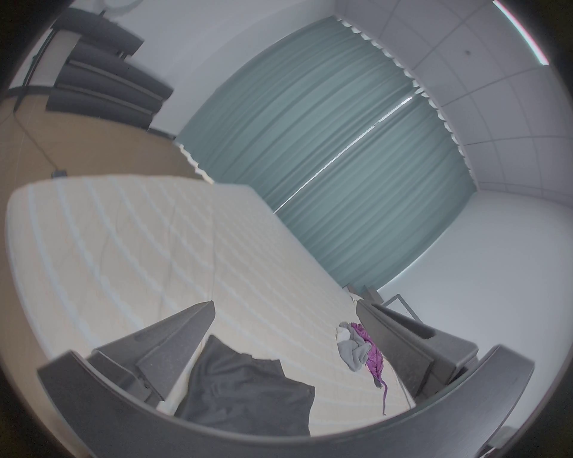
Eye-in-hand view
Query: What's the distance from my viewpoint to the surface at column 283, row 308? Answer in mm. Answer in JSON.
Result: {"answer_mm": 532}
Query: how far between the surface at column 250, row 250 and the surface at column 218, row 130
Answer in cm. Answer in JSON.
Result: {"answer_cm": 167.5}
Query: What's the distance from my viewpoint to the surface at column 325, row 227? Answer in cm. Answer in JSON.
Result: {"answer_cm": 171.5}
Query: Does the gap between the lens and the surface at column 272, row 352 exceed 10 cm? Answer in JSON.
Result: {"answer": true}
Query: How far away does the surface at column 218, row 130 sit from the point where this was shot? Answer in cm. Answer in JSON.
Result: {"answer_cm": 154.5}
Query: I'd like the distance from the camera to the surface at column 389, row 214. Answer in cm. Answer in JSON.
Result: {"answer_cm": 158.7}
